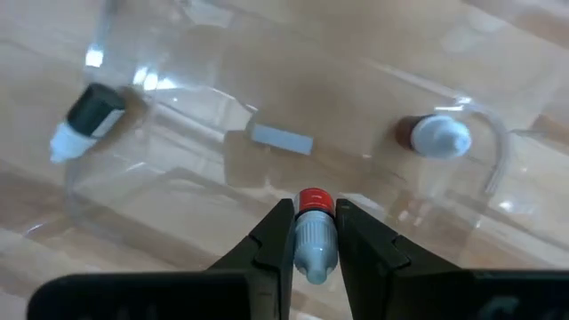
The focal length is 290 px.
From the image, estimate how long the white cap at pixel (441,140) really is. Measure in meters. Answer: Approx. 0.023 m
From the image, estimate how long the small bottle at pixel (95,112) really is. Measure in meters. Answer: Approx. 0.050 m
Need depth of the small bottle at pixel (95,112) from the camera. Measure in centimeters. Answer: Approx. 14.4 cm
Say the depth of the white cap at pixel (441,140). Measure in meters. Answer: Approx. 0.110 m
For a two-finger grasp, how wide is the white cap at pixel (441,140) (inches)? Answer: Approx. 0.6 in
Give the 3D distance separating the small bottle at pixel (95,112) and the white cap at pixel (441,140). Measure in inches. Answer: Approx. 6.3 in
